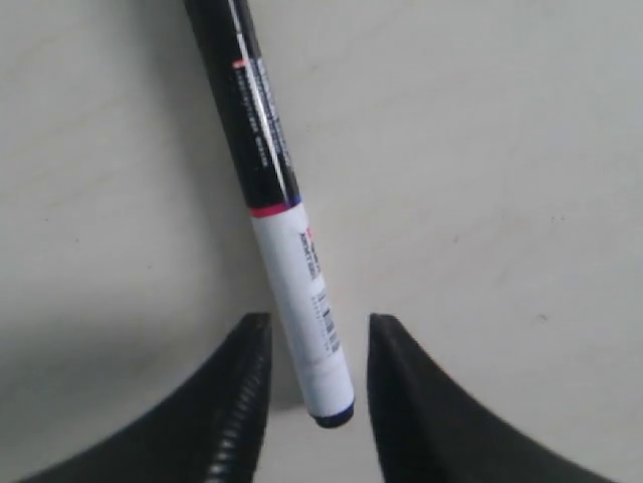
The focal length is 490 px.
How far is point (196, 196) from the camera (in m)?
0.136
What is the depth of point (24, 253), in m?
0.137
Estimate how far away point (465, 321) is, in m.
0.152
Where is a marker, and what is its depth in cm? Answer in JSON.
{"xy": [271, 181], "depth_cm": 12.2}
